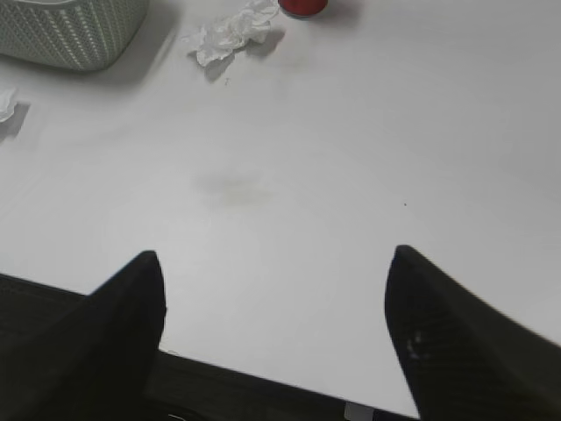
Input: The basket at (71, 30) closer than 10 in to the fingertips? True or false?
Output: False.
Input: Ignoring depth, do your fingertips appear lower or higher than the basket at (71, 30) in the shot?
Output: Lower.
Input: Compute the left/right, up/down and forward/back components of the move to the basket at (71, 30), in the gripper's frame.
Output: 6.3 in left, 1.9 in up and 10.9 in forward.
